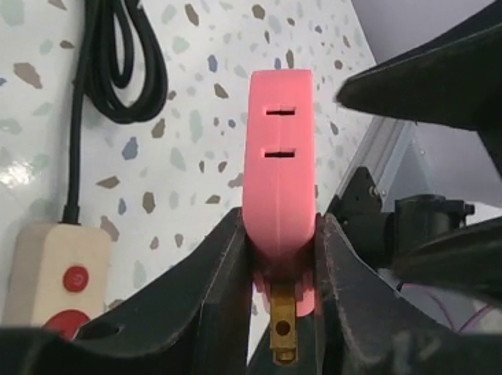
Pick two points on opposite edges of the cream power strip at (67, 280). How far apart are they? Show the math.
Physical span ≈ 5.2 cm
Endpoints: (11, 270), (104, 287)
Apparent span = √((104 − 11)² + (287 − 270)²) = 95 px
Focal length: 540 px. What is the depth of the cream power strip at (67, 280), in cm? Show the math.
Distance = focal length × physical span ÷ apparent span = 540 × 5.2 ÷ 95 = 29.6 cm
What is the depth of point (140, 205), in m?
0.392
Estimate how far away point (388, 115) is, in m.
0.232
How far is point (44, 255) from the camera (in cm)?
29.7
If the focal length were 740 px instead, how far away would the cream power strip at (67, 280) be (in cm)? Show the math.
Distance = focal length × physical span ÷ apparent span = 740 × 5.2 ÷ 95 = 40.5 cm
